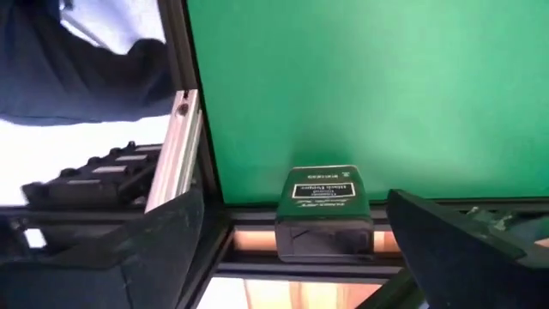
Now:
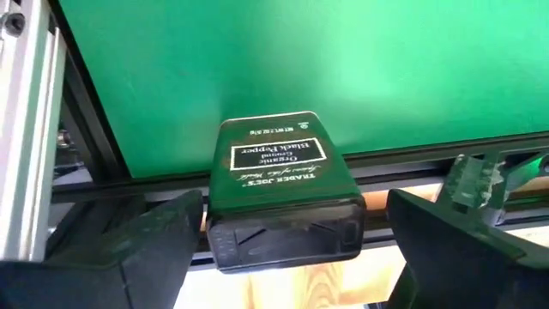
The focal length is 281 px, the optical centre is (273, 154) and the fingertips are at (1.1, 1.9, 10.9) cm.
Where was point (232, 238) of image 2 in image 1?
[288, 233]
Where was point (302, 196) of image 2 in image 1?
[332, 213]
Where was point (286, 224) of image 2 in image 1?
[321, 229]
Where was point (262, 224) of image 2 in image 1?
[307, 227]
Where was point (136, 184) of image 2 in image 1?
[227, 207]
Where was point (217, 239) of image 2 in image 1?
[277, 232]
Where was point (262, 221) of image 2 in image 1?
[307, 225]
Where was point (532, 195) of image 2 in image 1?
out of view
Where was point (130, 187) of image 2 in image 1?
[223, 209]
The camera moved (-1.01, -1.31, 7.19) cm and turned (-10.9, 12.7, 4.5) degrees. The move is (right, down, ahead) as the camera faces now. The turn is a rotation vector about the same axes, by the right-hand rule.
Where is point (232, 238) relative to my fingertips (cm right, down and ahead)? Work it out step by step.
In image 1: (288, 233)
Lens distortion: small
With the camera's turn undone = (288, 233) rotated by (10.9, -12.7, -4.5) degrees = (230, 179)
Disparity in y = 179 - 238 = -59 px
Pixels from centre = 179 - 154 = 25 px
Depth = (focal length * move down - pixels from centre * move ahead) / disparity = (281 * (-1.31) - 25 * 7.19) / (-59) = (-368.11 - 179.75) / (-59) = -547.86 / (-59) = 9.3 cm
Right of the camera = (x - centre x) * depth / focal length = (232 - 273) * 9.3 / 281 = -1.4 cm
Down from the camera = (y - centre y) * depth / focal length = (238 - 154) * 9.3 / 281 = 2.8 cm
From the fingertips = (right, down, depth) - fingertips = (-1.4, 2.8, 9.3) - (1.1, 1.9, 10.9) = (-2.5, 0.9, -1.6) cm
Would closing now pinch that exact spot? maybe
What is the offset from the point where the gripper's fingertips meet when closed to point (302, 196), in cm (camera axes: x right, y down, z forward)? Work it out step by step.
In image 1: (332, 213)
Lens distortion: small
With the camera's turn undone = (332, 213) rotated by (10.9, -12.7, -4.5) degrees = (270, 156)
Disparity in y = 156 - 196 = -40 px
Pixels from centre = 156 - 154 = 2 px
Depth = (focal length * move down - pixels from centre * move ahead) / disparity = (281 * (-1.31) - 2 * 7.19) / (-40) = (-368.11 - 14.38) / (-40) = -382.49 / (-40) = 9.6 cm
Right of the camera = (x - centre x) * depth / focal length = (302 - 273) * 9.6 / 281 = 1.0 cm
Down from the camera = (y - centre y) * depth / focal length = (196 - 154) * 9.6 / 281 = 1.4 cm
From the fingertips = (right, down, depth) - fingertips = (1.0, 1.4, 9.6) - (1.1, 1.9, 10.9) = (-0.1, -0.5, -1.3) cm
Would closing now pinch that exact spot? yes
